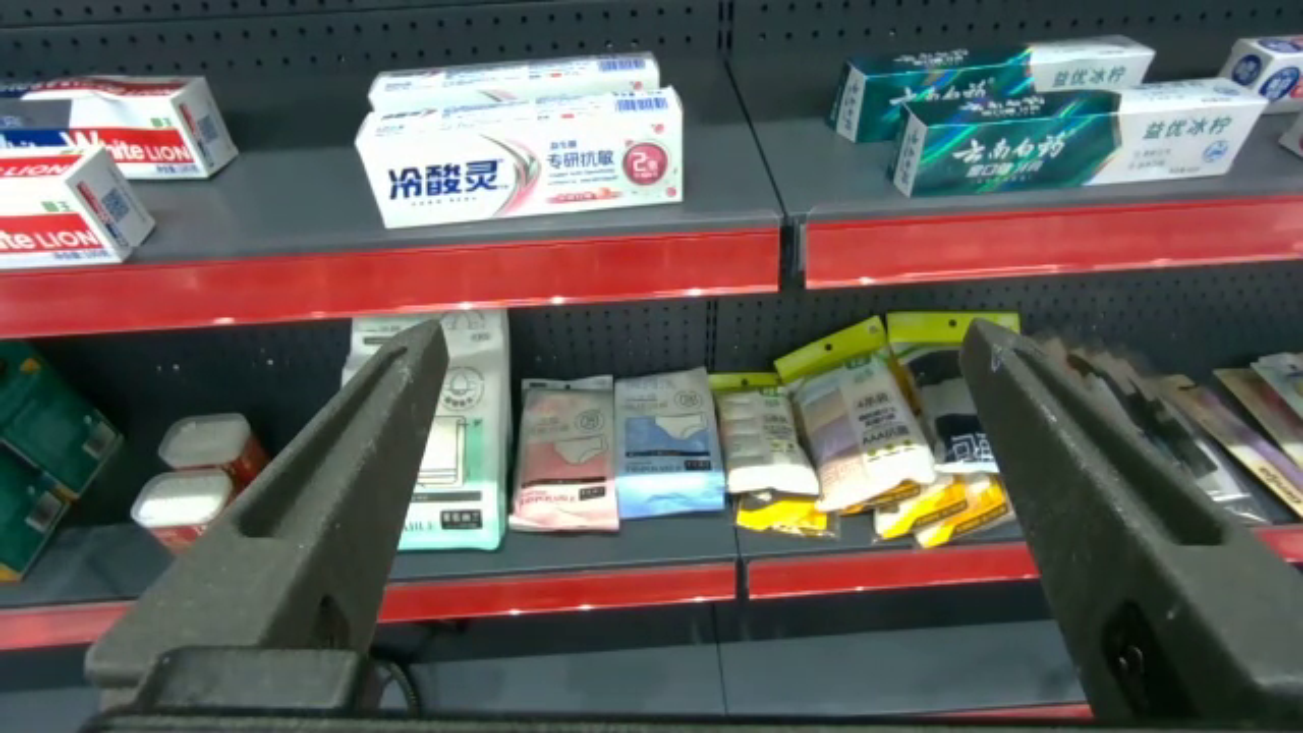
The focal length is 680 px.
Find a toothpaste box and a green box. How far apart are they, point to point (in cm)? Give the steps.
Toothpaste box: pixel (884, 82), depth ≈ 45.5 cm
Green box: pixel (55, 430), depth ≈ 76.4 cm
Difference across the image ≈ 87.5 cm
Depth difference = 76.4 - 45.5 = 30.9 cm
Total distance = sqrt(difference across the image^2 + depth difference^2) = sqrt(87.5^2 + 30.9^2) = 92.8 cm
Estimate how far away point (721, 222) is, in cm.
40.3
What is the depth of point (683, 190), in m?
0.433
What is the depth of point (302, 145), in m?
0.509
